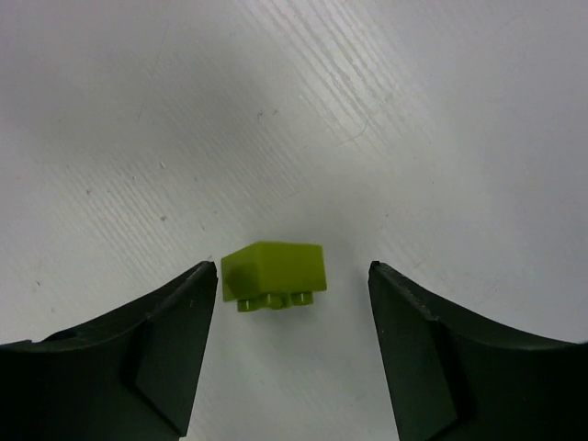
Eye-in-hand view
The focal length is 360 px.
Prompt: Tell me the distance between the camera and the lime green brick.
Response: 14.4cm

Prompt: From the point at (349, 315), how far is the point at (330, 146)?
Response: 8.2cm

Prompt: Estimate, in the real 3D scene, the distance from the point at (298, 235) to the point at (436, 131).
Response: 8.1cm

